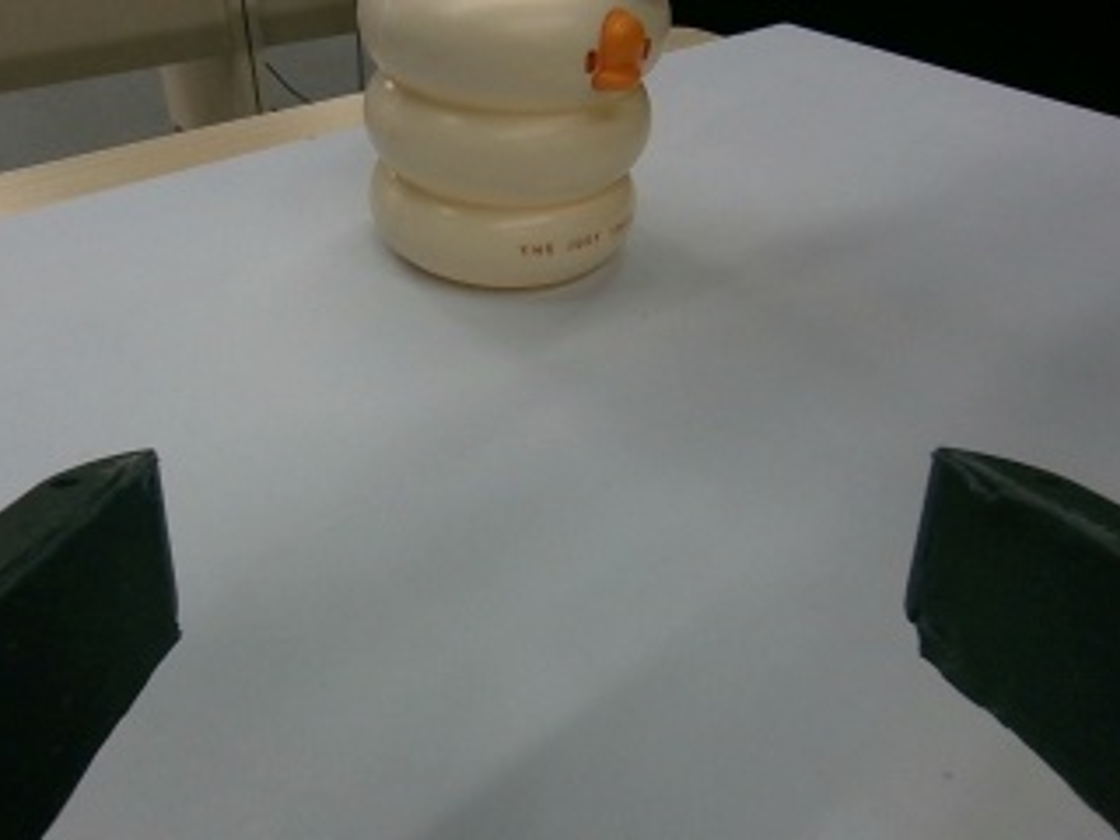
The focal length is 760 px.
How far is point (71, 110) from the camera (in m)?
1.913
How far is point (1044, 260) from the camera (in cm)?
31.7
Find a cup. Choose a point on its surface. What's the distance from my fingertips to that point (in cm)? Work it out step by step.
Where the fingertips would meet: pixel (543, 470), depth ≈ 11.4 cm
Cup: pixel (509, 159), depth ≈ 24.5 cm
Ahead = object depth − fingertip depth = 24.5 − 11.4 = 13.1 cm
Right of the fingertips ≈ 0.0 cm
Down from the fingertips ≈ -9.2 cm
Straight-line distance = √(ahead² + right² + down²) = √(13.1² + 0.0² + (-9.2)²) = 16.0 cm
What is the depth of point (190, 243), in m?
0.302
